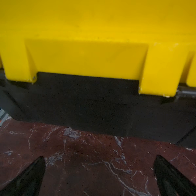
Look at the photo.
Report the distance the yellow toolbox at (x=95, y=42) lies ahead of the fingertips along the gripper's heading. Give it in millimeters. About 12 mm, forward only.
